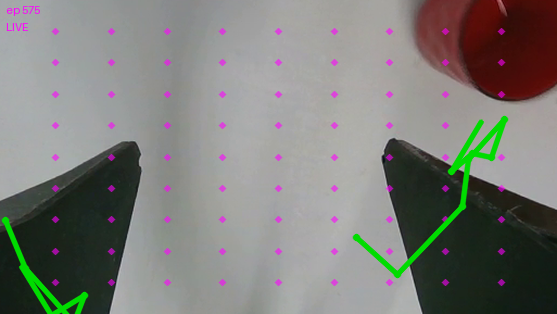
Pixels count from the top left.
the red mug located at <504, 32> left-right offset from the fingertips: right 20 cm
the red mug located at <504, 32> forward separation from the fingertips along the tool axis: 18 cm
